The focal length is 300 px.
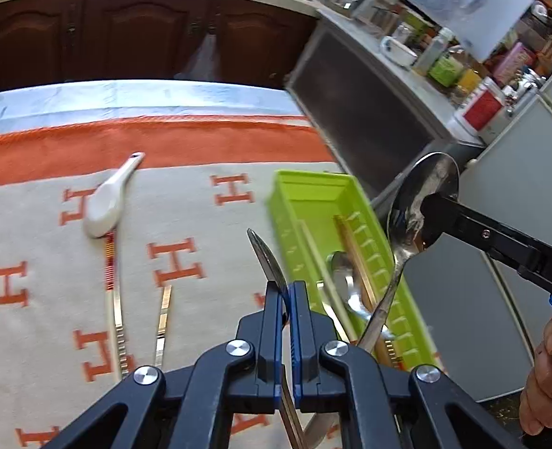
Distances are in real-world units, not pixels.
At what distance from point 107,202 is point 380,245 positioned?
30.2 cm

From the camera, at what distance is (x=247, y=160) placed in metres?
0.382

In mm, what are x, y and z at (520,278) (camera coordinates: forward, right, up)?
(470, 530, -122)

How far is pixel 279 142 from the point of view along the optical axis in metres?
0.430

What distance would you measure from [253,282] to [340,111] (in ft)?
2.303

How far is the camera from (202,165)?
346 millimetres

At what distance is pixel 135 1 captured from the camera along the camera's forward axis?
1.789 feet

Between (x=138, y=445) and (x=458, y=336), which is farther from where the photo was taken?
(x=458, y=336)

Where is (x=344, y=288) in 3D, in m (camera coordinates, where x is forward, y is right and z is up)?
(0.315, 0.076, -0.071)

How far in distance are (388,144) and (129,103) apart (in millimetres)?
617

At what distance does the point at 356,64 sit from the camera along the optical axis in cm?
73.6

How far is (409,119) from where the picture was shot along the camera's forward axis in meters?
0.644

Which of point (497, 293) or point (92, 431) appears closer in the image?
point (92, 431)

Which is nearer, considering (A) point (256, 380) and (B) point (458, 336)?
(A) point (256, 380)

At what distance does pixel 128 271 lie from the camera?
9.56 inches

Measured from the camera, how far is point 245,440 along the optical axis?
19.9cm

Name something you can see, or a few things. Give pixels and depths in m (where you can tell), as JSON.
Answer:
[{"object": "patterned cloth", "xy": [17, 254]}, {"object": "larger metal spoon", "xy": [425, 188]}, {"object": "green tray", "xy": [314, 198], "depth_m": 0.383}, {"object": "white ceramic spoon", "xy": [109, 202], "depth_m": 0.251}]

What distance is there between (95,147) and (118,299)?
0.618 feet
